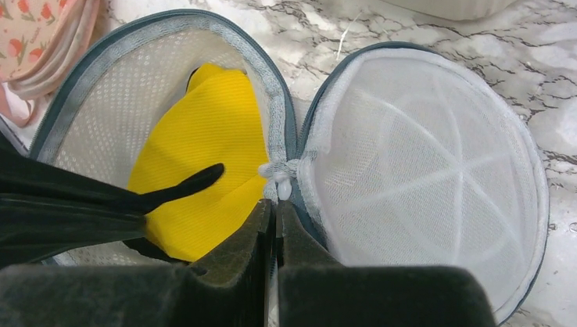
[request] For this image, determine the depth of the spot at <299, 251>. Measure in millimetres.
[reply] Estimated at 88mm.
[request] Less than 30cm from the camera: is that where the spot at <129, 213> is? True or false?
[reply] true
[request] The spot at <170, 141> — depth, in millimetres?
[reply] Around 203mm.
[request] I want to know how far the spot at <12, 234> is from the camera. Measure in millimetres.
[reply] That's 102mm.
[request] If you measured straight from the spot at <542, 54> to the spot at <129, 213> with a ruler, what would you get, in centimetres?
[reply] Roughly 25.2cm in a straight line.
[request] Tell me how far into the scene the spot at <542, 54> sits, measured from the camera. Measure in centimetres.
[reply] Looks like 21.2cm.
